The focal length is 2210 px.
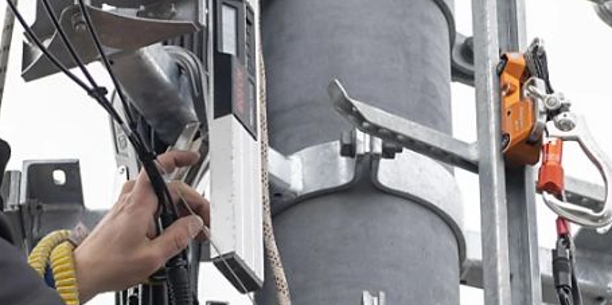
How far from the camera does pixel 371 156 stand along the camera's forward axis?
429cm

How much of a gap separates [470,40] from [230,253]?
1.43 m

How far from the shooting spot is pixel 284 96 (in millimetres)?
4566

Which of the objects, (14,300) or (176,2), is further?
(176,2)

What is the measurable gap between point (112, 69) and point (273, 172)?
1.38ft

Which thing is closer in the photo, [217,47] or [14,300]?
[14,300]

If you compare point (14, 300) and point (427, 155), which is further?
point (427, 155)

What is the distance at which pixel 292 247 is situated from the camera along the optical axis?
435 cm

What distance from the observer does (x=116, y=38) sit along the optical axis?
404 cm

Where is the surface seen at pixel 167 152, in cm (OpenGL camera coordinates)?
(-26, 0, -417)

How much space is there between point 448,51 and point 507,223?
680 millimetres

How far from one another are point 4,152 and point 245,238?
0.52 meters

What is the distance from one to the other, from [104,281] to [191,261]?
1.50 feet

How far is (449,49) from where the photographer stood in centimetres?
477

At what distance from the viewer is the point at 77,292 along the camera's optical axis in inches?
153

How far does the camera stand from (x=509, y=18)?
4411mm

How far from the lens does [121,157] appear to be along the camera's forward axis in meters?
4.48

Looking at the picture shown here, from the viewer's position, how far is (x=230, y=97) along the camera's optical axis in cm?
395

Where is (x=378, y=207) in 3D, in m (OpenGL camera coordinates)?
(0.14, -0.11, -4.34)

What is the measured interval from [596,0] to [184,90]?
939mm

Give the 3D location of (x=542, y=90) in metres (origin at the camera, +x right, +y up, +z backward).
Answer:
(0.44, 0.12, -4.14)
